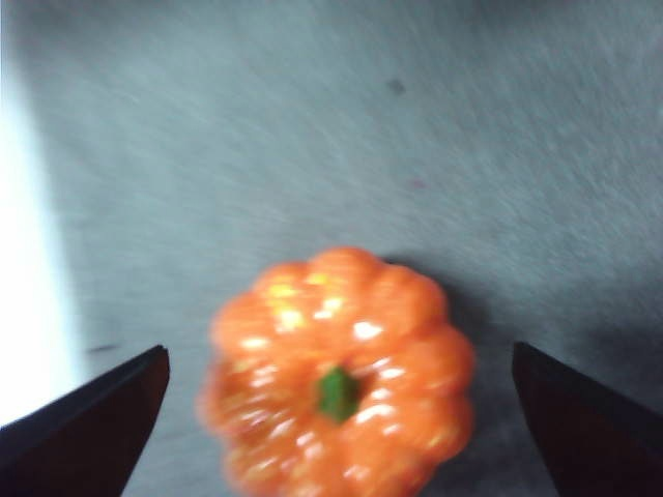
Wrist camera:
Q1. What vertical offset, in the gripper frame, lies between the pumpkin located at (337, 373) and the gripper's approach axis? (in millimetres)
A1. 6 down

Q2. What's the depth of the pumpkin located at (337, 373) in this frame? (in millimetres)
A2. 128

